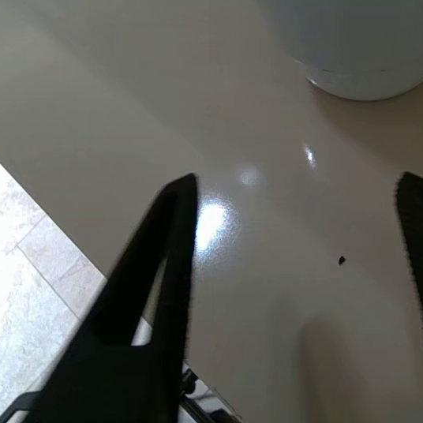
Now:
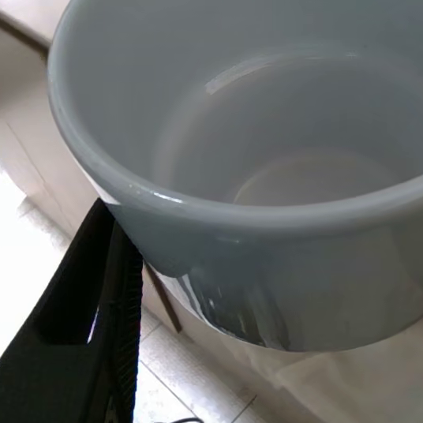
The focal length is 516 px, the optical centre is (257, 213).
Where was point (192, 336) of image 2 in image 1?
hidden
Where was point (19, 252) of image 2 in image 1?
hidden
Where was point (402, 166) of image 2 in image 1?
out of view
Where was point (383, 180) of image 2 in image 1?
out of view
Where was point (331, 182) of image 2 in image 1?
out of view
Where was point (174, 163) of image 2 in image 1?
out of view
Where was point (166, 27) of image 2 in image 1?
out of view
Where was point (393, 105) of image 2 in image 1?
out of view
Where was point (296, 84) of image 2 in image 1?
out of view
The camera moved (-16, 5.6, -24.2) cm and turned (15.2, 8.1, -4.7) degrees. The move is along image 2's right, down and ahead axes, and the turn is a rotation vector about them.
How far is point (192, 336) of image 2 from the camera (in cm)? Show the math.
In image 1: hidden, so can't triangulate
Depth ≈ 125.6 cm
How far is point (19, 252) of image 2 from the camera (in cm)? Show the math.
In image 1: hidden, so can't triangulate
Depth ≈ 162.5 cm
